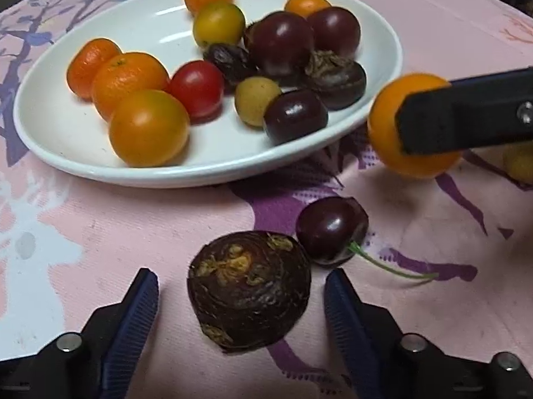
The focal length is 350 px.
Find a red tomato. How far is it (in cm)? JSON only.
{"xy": [196, 84], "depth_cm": 17.1}
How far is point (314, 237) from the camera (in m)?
0.120
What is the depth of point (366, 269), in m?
0.130
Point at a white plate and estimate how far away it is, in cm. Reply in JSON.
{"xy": [63, 131], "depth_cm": 19.0}
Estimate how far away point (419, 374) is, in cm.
6.1
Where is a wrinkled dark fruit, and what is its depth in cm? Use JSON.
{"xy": [249, 280], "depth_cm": 10.9}
